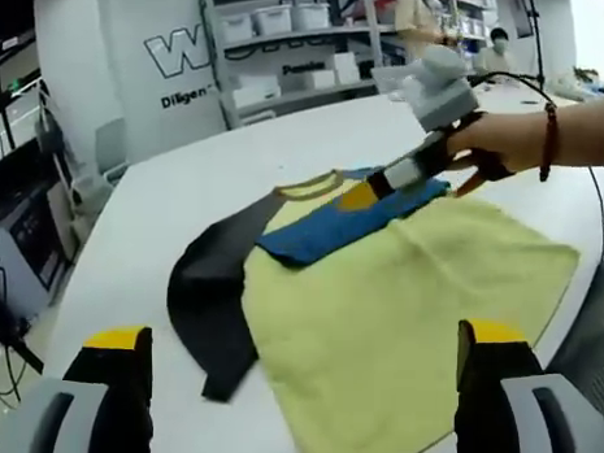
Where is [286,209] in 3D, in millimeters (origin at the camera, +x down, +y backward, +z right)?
(-26, -431, -24)

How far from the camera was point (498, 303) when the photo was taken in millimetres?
213

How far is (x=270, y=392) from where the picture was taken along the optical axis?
0.197 metres

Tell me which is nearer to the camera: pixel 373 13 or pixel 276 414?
pixel 276 414

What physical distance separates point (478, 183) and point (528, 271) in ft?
0.391

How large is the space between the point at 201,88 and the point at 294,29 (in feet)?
3.422

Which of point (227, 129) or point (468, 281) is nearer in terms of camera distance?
point (468, 281)

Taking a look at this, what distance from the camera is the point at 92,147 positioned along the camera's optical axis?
178.2 cm

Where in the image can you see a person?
(427, 11)

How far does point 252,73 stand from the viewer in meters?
2.413

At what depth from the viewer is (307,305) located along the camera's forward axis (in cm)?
26.8

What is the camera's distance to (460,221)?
32.7cm

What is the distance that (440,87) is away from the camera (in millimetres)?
211

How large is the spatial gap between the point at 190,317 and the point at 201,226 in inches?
8.09

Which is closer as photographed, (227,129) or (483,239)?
(483,239)

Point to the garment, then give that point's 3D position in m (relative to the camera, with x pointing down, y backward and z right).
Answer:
(395,321), at (0.088, -0.232, 0.085)

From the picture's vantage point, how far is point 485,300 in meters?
0.221

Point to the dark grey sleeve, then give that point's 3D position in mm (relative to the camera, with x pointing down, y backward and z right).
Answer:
(205, 301), at (84, -282, -104)

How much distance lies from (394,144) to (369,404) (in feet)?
1.876

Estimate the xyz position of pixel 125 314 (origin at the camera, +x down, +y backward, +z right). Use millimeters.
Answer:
(118, -287, -223)
